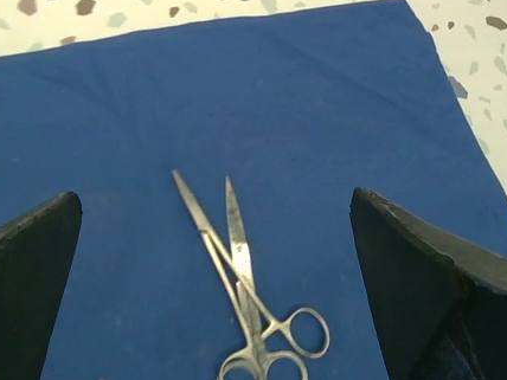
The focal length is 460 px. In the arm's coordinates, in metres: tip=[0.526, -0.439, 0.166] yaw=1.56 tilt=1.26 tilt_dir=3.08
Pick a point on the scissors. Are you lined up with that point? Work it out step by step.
Scissors: at (254, 358)
Going straight down, the gripper lands at: (184, 258)
Gap right in the image ≈ 0.043 m
Gap up in the image ≈ -0.055 m
Image right, in the arm's axes = (cos(yaw), sin(yaw)) = (cos(1.56), sin(1.56)) = (0.011, 1.000)
Image up, in the arm's axes = (-sin(yaw), cos(yaw)) = (-1.000, 0.011)
Move = gap right × image right + gap up × image up = 0.043 × (0.011, 1.000) + (-0.055) × (-1.000, 0.011) = (0.055, 0.042) m
Target = tip + move = (0.526, -0.439) + (0.055, 0.042) = (0.581, -0.397) m
Length of the move = √(0.055² + 0.042²) = 0.069 m
Lined up (within 0.02 m)? 0.069 ≥ 0.02, so no
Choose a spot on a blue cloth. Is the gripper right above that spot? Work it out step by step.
Blue cloth: at (309, 105)
Going straight down, the gripper lands at: (184, 258)
Gap right in the image ≈ 0.085 m
Gap up in the image ≈ 0.109 m
Image right, in the arm's axes = (cos(yaw), sin(yaw)) = (cos(1.56), sin(1.56)) = (0.011, 1.000)
Image up, in the arm's axes = (-sin(yaw), cos(yaw)) = (-1.000, 0.011)
Move = gap right × image right + gap up × image up = 0.085 × (0.011, 1.000) + 0.109 × (-1.000, 0.011) = (-0.108, 0.086) m
Target = tip + move = (0.526, -0.439) + (-0.108, 0.086) = (0.418, -0.353) m
Length of the move = √((-0.108)² + 0.086²) = 0.138 m
Lined up (within 0.02 m)? 0.138 ≥ 0.02, so no
